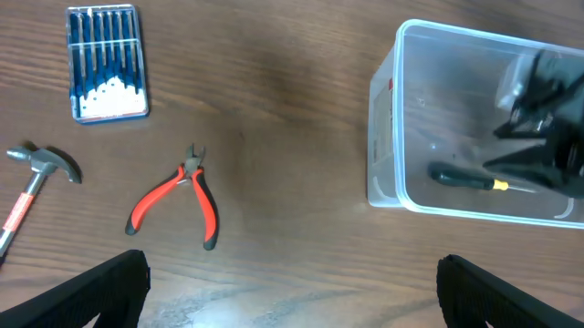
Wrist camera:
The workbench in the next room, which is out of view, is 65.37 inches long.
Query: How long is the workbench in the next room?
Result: The workbench in the next room is 65.37 inches long.
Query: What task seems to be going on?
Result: Tools seem to be being put into or taken out of a clear plastic bin.
Query: Which is nearer in depth, the surface at (501, 284) or the container near (447, 128)?
Result: the surface at (501, 284)
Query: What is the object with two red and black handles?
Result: A pair of pliers
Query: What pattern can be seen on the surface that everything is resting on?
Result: It has a brown wood-grain pattern with streaks running across it.
